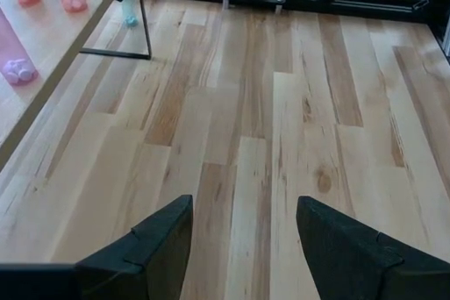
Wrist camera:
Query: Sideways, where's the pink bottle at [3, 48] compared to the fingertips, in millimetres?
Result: left by 170 millimetres
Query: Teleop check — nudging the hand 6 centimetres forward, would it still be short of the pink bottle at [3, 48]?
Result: yes
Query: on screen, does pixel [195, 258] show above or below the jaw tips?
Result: below
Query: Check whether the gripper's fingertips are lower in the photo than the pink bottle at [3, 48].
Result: yes
